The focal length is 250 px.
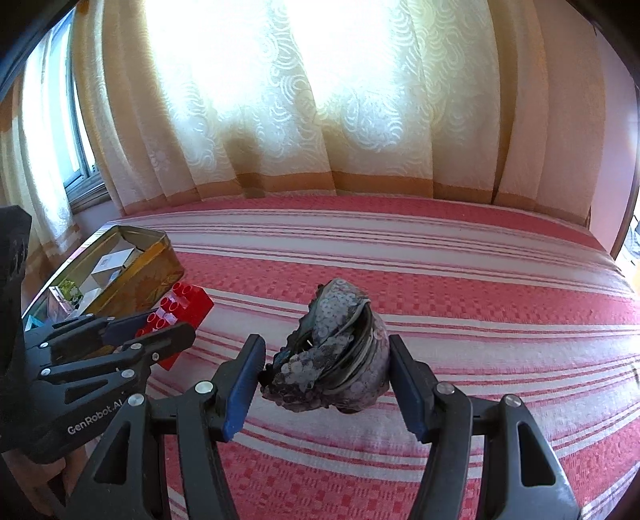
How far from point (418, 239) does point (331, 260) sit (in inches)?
4.04

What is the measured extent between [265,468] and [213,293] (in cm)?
16.7

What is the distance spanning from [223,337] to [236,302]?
1.53 inches

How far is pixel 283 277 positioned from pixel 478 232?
0.243m

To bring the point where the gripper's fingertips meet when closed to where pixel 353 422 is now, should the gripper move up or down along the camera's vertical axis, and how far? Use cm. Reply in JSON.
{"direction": "down", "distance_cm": 4.9}

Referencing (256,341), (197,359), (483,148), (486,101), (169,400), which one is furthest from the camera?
(483,148)

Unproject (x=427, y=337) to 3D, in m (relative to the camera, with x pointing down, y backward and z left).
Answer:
(0.045, -0.165, -0.076)

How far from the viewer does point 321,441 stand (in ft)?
0.385

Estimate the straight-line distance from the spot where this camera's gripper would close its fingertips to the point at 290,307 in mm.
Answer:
78

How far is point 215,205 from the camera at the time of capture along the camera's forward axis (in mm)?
401

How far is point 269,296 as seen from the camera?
0.699ft

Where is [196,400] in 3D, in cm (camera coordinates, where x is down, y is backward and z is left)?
(4.1, -6.5, 4.1)

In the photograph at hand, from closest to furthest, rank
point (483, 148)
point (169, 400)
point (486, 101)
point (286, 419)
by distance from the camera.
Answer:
1. point (169, 400)
2. point (286, 419)
3. point (486, 101)
4. point (483, 148)

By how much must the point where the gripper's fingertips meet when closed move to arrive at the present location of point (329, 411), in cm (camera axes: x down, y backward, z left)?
(4.5, -0.3, -0.2)

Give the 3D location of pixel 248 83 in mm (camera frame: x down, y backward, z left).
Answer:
(-280, -263, 109)

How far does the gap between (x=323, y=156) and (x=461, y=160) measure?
0.204 m

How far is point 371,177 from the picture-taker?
13.48 inches

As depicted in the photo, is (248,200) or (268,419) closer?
(268,419)

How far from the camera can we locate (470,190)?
0.314 m

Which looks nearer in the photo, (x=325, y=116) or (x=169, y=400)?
(x=169, y=400)

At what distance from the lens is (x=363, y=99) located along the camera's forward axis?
0.260m

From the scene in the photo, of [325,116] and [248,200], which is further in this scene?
[248,200]

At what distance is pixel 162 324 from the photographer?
143mm

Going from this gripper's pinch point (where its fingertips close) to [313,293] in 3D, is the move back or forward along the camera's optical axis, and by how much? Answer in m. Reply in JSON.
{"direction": "forward", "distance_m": 0.083}

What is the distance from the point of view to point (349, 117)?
11.33 inches

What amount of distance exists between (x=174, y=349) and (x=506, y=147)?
445 mm

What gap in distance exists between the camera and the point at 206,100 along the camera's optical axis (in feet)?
0.936
